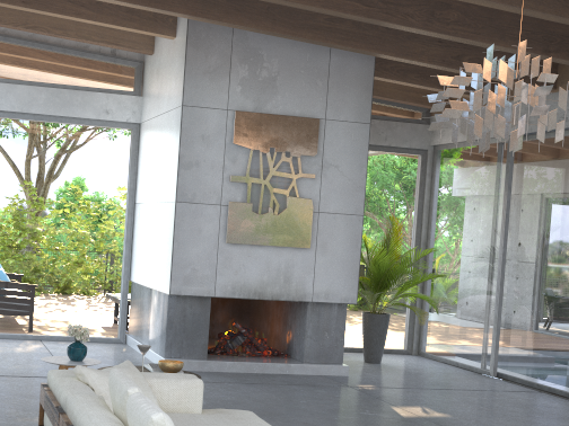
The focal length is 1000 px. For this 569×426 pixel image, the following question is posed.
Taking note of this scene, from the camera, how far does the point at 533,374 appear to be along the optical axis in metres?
11.0

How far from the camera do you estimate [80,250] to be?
11.8 meters

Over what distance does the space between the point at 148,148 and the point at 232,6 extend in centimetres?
249

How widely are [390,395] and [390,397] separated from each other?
0.13 metres

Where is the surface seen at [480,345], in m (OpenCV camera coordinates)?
(2.26, 1.55, 11.88)

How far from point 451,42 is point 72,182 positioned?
4612 millimetres

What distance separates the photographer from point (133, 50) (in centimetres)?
1150

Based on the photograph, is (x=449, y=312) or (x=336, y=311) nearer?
(x=336, y=311)

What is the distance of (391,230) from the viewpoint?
13.2 m

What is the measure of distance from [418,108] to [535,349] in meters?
3.75

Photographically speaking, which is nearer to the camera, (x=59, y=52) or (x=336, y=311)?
(x=336, y=311)

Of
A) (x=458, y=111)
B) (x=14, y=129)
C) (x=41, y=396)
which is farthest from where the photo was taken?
(x=14, y=129)

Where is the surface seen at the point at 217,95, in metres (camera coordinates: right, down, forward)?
(-0.68, -1.19, 10.19)

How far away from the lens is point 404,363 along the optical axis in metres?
12.2

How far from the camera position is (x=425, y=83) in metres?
11.5

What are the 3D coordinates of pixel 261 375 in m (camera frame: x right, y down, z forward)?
(-0.23, 1.66, 10.17)

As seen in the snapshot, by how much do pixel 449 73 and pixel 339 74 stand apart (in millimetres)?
1595

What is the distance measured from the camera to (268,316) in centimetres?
1183

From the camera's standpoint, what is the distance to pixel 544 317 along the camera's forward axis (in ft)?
35.7

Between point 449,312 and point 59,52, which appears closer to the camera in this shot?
point 59,52

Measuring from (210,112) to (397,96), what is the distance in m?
3.25

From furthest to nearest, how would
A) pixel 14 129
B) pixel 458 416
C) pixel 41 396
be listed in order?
pixel 14 129 → pixel 458 416 → pixel 41 396

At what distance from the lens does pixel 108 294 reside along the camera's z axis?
12.0 m
